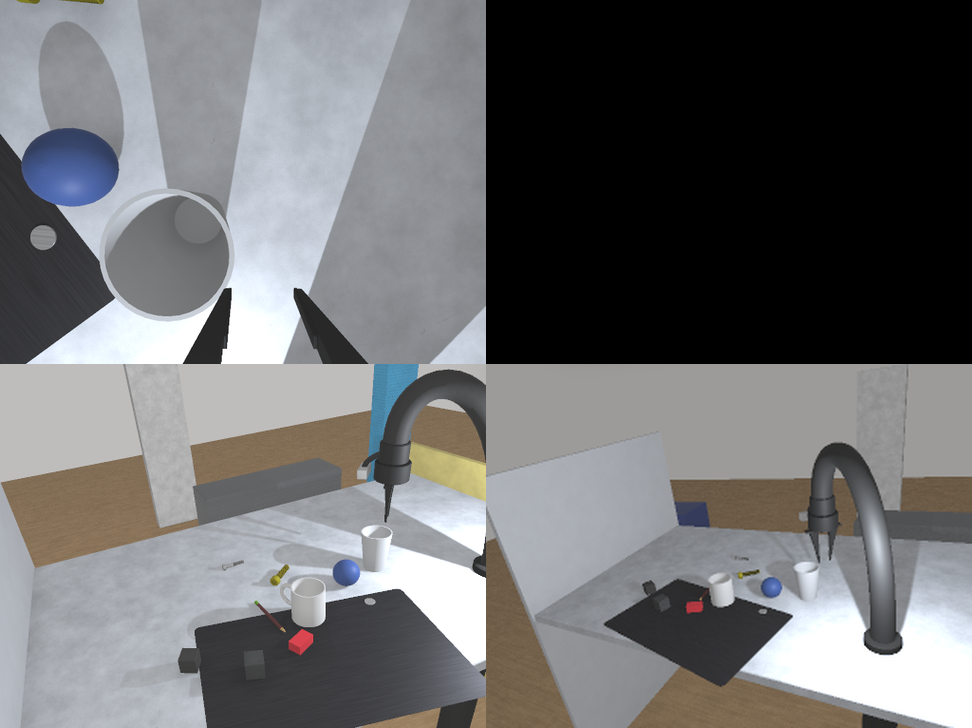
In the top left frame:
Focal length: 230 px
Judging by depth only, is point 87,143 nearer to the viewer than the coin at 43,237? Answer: yes
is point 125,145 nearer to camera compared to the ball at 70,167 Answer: no
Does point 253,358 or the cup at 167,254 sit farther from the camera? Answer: point 253,358
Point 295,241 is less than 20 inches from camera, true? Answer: yes
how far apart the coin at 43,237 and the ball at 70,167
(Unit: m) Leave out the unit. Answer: 0.116
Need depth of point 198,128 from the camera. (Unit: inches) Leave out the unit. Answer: 9.2
